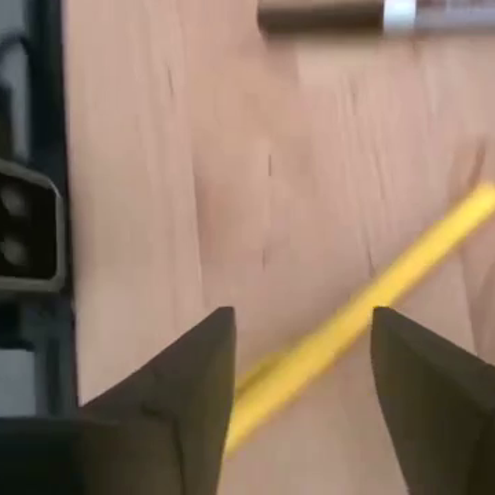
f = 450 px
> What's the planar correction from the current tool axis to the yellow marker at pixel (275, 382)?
0.7 centimeters to the left, 3.9 centimeters down
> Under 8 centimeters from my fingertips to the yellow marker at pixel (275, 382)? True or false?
true
